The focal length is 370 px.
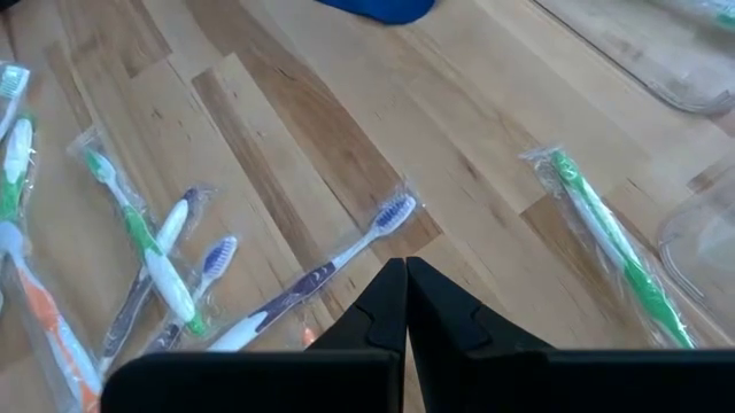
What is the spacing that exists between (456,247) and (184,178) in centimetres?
20.4

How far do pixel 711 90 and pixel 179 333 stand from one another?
0.373m

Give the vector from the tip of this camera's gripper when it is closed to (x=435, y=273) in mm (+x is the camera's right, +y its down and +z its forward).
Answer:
(4, -2, -19)

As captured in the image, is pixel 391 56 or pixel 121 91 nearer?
pixel 391 56

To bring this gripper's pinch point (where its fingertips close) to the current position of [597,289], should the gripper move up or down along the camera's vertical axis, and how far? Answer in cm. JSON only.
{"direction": "down", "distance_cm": 2.9}

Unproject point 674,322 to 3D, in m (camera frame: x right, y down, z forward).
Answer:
(0.154, 0.060, 0.190)

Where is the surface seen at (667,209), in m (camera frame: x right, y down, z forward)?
(0.173, 0.002, 0.219)

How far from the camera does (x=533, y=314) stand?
0.211 metres

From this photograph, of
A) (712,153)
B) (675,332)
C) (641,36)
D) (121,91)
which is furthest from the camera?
(121,91)

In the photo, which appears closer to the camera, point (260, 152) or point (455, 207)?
point (455, 207)

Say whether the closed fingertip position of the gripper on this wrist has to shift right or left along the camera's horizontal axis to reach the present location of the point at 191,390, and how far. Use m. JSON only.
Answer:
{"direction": "left", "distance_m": 0.028}

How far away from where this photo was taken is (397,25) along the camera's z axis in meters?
0.296

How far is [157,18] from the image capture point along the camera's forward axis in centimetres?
34.1

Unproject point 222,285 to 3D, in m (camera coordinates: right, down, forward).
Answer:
(-0.101, 0.052, 0.244)

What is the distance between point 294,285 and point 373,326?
180mm

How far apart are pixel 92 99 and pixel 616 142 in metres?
0.411

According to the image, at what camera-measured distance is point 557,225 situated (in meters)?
0.226

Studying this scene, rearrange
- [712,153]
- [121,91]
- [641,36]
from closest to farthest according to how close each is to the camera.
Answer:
1. [712,153]
2. [641,36]
3. [121,91]

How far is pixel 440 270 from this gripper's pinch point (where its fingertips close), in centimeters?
12.4

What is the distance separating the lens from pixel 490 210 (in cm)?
23.5

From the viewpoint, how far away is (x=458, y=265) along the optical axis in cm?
22.7

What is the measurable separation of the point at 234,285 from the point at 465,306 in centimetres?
20.6

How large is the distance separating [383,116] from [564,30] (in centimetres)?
14.7

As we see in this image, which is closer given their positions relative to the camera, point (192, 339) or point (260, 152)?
point (192, 339)

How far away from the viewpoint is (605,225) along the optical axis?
213 millimetres

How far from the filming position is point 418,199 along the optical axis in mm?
245

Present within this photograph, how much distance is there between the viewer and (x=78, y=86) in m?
0.327
